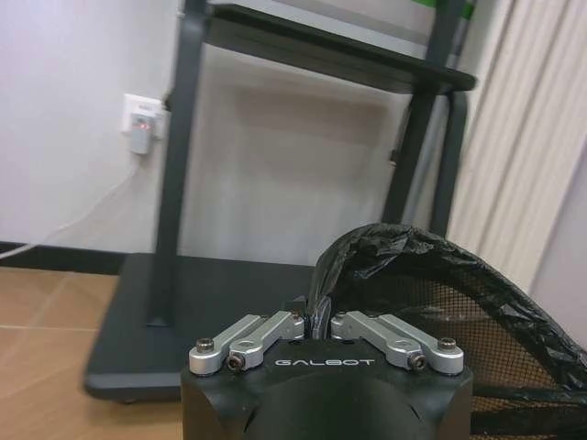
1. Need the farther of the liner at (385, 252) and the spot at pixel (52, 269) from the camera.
spot at pixel (52, 269)
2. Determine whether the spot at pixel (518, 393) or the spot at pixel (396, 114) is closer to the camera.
spot at pixel (518, 393)
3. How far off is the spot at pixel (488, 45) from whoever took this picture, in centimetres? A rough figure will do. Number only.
79
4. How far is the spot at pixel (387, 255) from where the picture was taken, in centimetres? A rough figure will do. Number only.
26
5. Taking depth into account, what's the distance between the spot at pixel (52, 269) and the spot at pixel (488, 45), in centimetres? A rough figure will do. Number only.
112
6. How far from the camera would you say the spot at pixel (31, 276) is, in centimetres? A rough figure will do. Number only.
81
